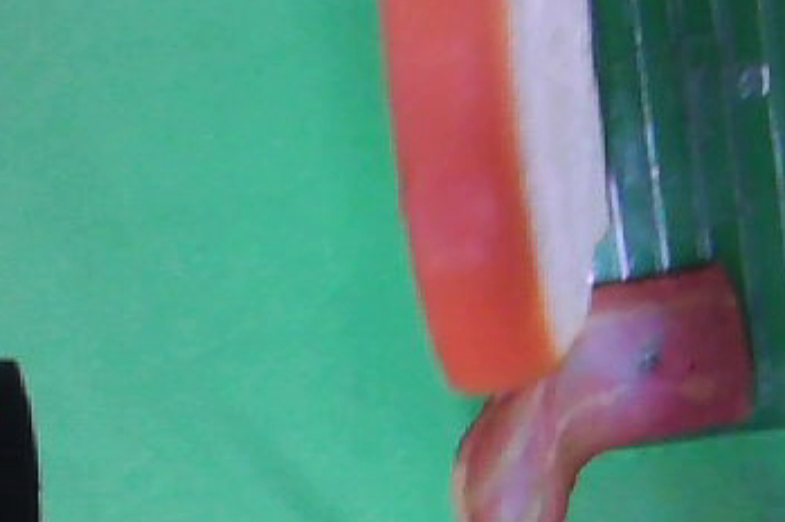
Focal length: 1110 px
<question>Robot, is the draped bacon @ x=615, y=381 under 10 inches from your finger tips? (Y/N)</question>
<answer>Y</answer>
